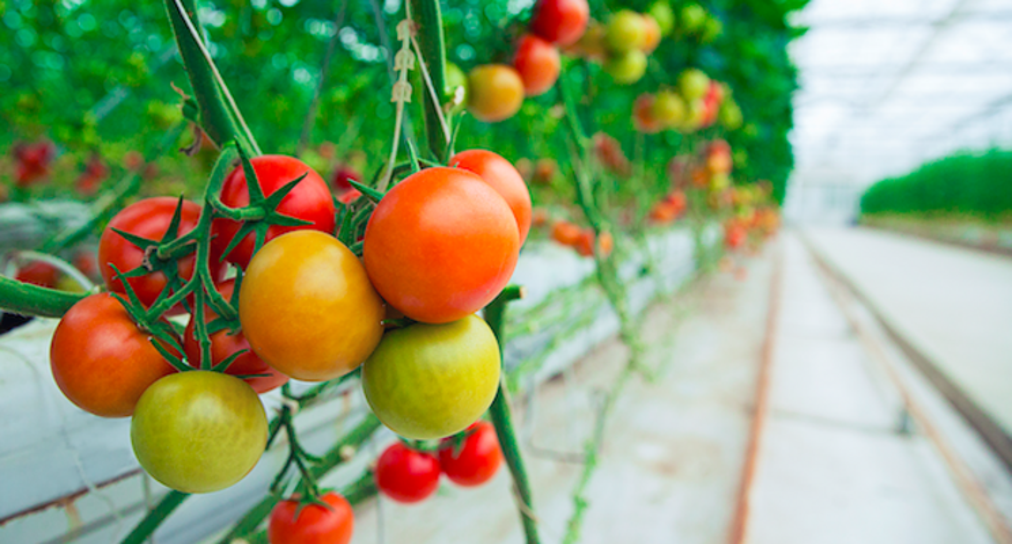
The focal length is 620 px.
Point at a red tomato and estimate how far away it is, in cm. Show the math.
Location: (441, 245)
Edges: (384, 298), (498, 193)
Size in the image = sqrt((498 - 384)^2 + (298 - 193)^2) = 155 px
Real size ≈ 5.8 cm
Depth = focal length * real size / size in the image = 620 * 5.8 / 155 = 23.2 cm
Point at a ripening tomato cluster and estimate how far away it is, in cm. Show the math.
Location: (299, 313)
Edges: (55, 378), (524, 240)
Size in the image = sqrt((524 - 55)^2 + (378 - 240)^2) = 489 px
Real size ≈ 19.3 cm
Depth = focal length * real size / size in the image = 620 * 19.3 / 489 = 24.5 cm
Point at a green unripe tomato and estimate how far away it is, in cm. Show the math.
Location: (433, 377)
Edges: (369, 404), (498, 350)
Size in the image = sqrt((498 - 369)^2 + (404 - 350)^2) = 140 px
Real size ≈ 5.8 cm
Depth = focal length * real size / size in the image = 620 * 5.8 / 140 = 25.7 cm
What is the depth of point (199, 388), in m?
0.240
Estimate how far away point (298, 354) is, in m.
0.230
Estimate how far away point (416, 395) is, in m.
0.251
